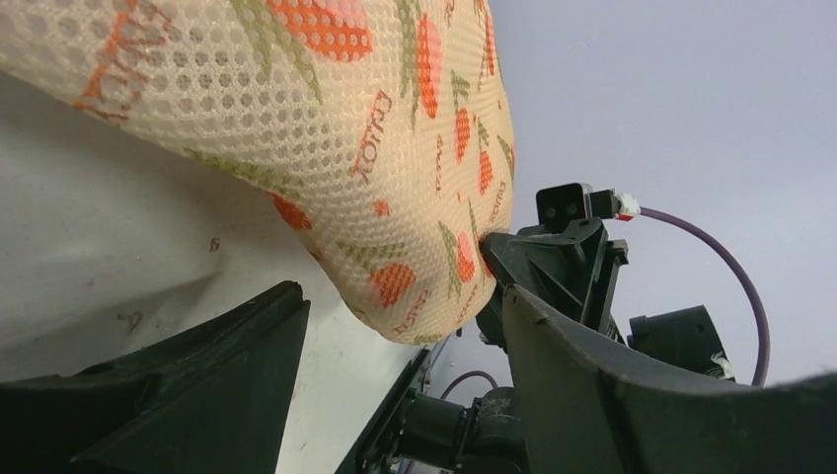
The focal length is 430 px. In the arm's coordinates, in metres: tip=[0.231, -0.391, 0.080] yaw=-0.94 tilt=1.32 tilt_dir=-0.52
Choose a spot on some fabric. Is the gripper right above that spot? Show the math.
Fabric: at (333, 98)
Where the gripper would land: (401, 290)
Offset right in the picture ≈ -0.037 m
Offset up in the picture ≈ 0.070 m
Picture right, in the arm's axes = (cos(yaw), sin(yaw)) = (cos(-0.94), sin(-0.94)) = (0.590, -0.808)
Picture up, in the arm's axes = (-sin(yaw), cos(yaw)) = (0.808, 0.590)
Move = offset right * picture right + offset up * picture up = -0.037 * (0.590, -0.808) + 0.070 * (0.808, 0.590) = (0.035, 0.071) m
Goal = tip + move = (0.231, -0.391) + (0.035, 0.071) = (0.266, -0.320) m
Length of the move = sqrt(0.035^2 + 0.071^2) = 0.079 m
Lined up (within 0.02 m)? 0.079 >= 0.02, so no
